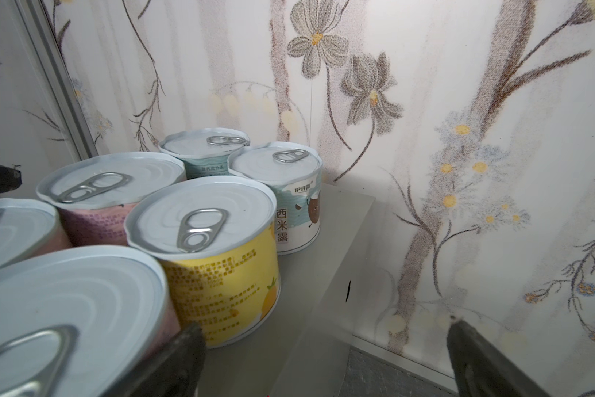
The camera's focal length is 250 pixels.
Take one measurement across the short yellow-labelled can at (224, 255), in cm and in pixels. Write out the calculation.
Actual size ≈ 9.4 cm
Edge pixels: (178, 183), (266, 318)
Size in the image = √((266 - 178)² + (318 - 183)²) = 161 px
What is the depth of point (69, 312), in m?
0.081
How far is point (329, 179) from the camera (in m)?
0.431
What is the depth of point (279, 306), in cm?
15.7
